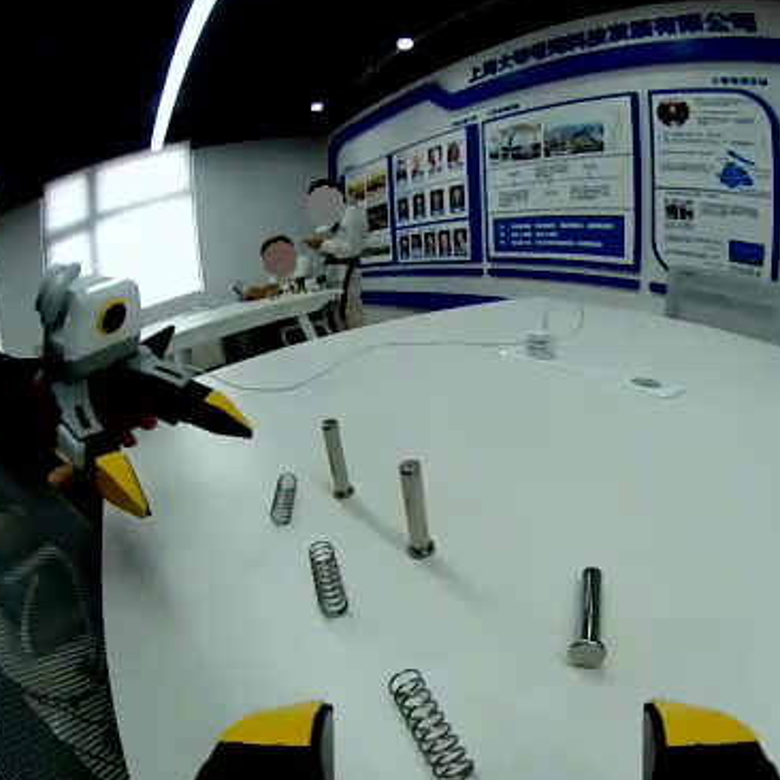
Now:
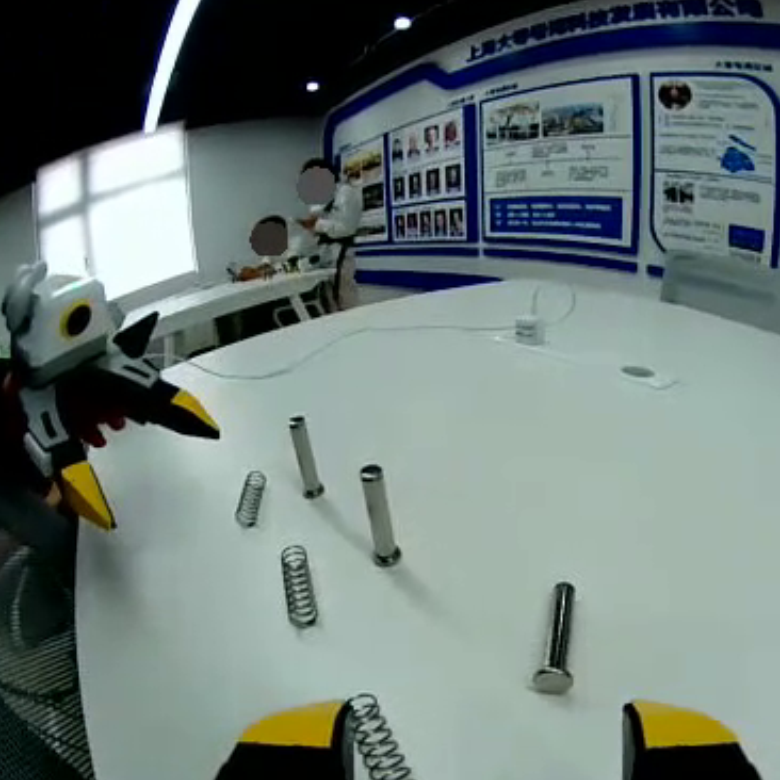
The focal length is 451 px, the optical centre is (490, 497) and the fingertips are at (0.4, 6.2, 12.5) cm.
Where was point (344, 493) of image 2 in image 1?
[373, 493]
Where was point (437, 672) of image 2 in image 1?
[475, 651]
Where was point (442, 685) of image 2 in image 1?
[480, 662]
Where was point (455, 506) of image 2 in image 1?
[482, 503]
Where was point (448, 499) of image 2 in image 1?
[475, 498]
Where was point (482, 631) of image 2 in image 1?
[515, 614]
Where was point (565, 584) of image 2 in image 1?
[592, 568]
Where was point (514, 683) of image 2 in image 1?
[550, 657]
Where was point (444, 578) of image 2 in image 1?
[476, 568]
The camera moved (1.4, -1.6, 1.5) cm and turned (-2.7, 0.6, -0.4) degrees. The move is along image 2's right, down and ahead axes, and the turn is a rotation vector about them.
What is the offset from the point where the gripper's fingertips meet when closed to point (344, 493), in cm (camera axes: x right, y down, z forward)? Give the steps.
Same point in image 1: (373, 493)
Lens distortion: too large to triangulate
Estimated depth ≈ 30.7 cm
Right of the camera ≈ -10.3 cm
Down from the camera ≈ -0.3 cm
From the fingertips = (right, down, depth) - fingertips = (-10.3, -0.3, 30.7) - (0.4, 6.2, 12.5) = (-10.7, -6.5, 18.2) cm
Between the fingers? no
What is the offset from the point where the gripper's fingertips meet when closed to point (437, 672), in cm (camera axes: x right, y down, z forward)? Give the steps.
Same point in image 1: (475, 651)
Lens distortion: too large to triangulate
Estimated depth ≈ 19.0 cm
Right of the camera ≈ -2.3 cm
Down from the camera ≈ 7.8 cm
From the fingertips = (right, down, depth) - fingertips = (-2.3, 7.8, 19.0) - (0.4, 6.2, 12.5) = (-2.7, 1.6, 6.5) cm
Between the fingers? no
